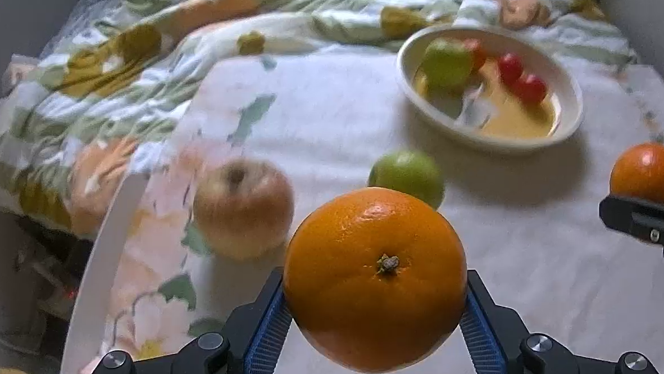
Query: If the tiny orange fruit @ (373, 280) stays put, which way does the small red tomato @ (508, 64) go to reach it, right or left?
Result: left
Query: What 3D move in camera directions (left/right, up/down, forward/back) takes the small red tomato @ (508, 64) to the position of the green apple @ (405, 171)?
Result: left: 12.5 centimeters, then down: 12.3 centimeters, then back: 11.4 centimeters
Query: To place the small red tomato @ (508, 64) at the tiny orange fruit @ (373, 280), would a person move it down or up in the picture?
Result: down
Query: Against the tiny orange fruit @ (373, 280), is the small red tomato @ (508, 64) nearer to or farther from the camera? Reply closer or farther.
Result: farther
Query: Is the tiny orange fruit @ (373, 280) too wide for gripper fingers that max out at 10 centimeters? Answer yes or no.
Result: no
